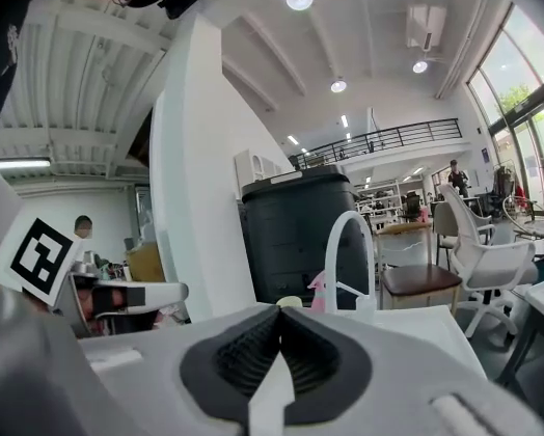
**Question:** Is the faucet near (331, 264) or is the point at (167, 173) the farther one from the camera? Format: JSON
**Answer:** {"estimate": "point at (167, 173)"}

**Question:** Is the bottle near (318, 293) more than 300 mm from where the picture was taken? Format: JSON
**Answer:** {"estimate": true}

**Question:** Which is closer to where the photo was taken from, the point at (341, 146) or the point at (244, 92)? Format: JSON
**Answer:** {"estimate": "point at (244, 92)"}

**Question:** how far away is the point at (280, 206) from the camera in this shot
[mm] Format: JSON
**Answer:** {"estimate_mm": 690}

